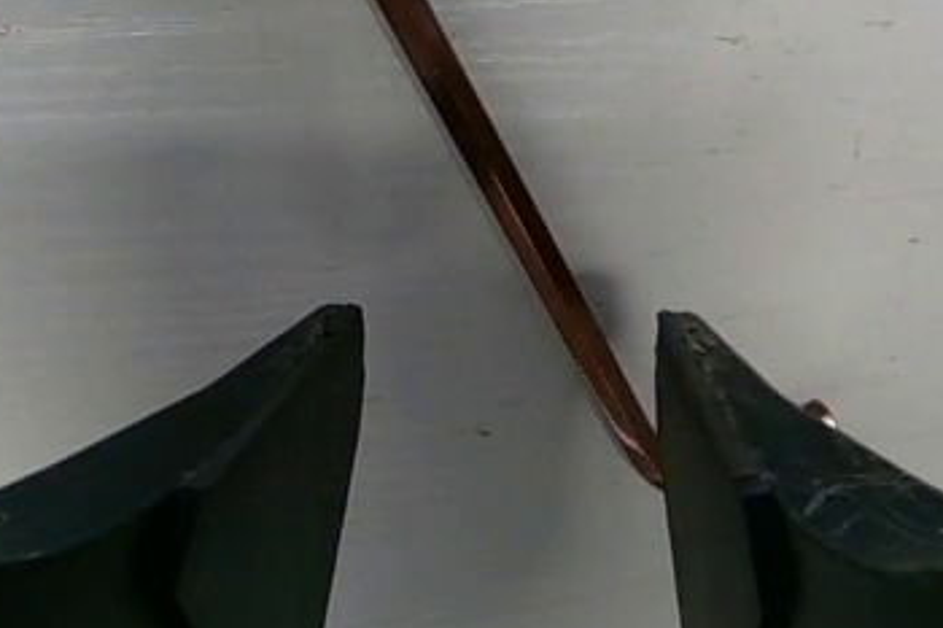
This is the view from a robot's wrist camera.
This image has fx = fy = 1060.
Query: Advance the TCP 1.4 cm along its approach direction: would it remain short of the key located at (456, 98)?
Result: yes
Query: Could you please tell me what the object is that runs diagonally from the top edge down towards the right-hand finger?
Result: An Allen key
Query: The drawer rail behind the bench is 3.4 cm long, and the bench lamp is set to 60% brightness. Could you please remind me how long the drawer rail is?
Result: 3.4 cm
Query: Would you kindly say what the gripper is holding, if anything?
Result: The gripper isn't holding anything, as its jaws are open.
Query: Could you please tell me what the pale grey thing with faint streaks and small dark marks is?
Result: It is a flat, worn surface that other things are resting on.
